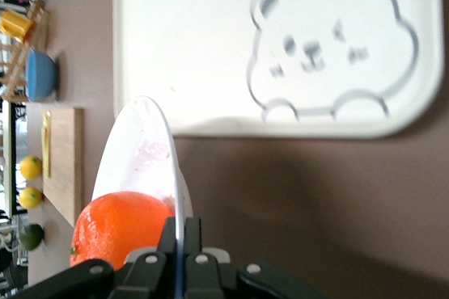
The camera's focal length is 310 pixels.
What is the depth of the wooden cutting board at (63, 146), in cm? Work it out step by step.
Actual size ~ 23.8 cm
Opposite edges: (63, 107), (63, 216)
Size in the image = 216 - 107 = 109 px
Depth = focal length * actual size / size in the image = 310 * 23.8 / 109 = 67.7 cm
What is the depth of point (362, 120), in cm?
17.1
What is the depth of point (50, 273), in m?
0.883
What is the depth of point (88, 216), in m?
0.191
